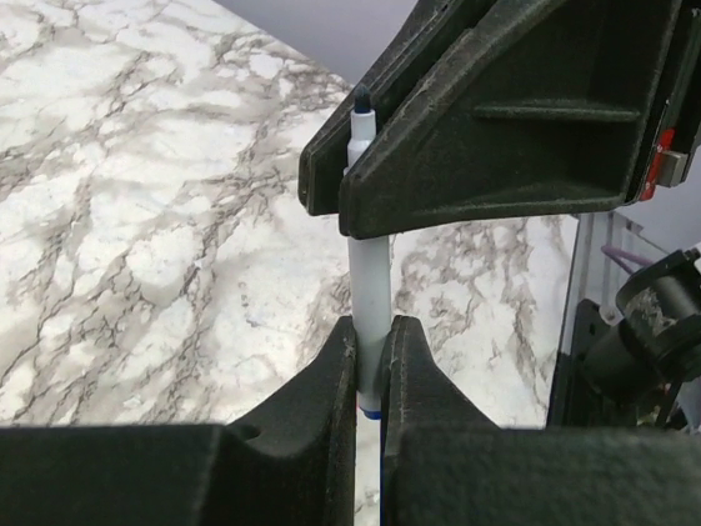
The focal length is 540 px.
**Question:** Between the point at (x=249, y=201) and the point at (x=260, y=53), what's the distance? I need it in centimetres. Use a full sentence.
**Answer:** Taking depth into account, the point at (x=249, y=201) and the point at (x=260, y=53) are 26.6 cm apart.

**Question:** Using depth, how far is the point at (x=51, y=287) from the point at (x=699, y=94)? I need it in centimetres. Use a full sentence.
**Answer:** As the crow flies, the point at (x=51, y=287) to the point at (x=699, y=94) is 38.5 cm.

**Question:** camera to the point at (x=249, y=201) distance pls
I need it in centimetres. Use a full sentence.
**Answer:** The distance from the camera to the point at (x=249, y=201) is 49.8 cm.

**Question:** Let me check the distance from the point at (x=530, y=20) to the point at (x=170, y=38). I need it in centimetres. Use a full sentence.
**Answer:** The straight-line distance between the point at (x=530, y=20) and the point at (x=170, y=38) is 60.5 cm.

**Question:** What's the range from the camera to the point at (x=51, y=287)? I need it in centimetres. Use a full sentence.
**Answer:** In this image, the depth of the point at (x=51, y=287) is roughly 38.0 cm.

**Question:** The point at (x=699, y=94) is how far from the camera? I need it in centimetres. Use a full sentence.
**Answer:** The point at (x=699, y=94) has a depth from the camera of 12.9 cm.

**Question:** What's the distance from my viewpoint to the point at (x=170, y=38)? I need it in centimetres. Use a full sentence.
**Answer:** In camera coordinates, the point at (x=170, y=38) has a depth of 62.4 cm.

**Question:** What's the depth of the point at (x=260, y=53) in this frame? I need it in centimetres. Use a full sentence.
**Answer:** The image puts the point at (x=260, y=53) at a depth of 67.1 cm.

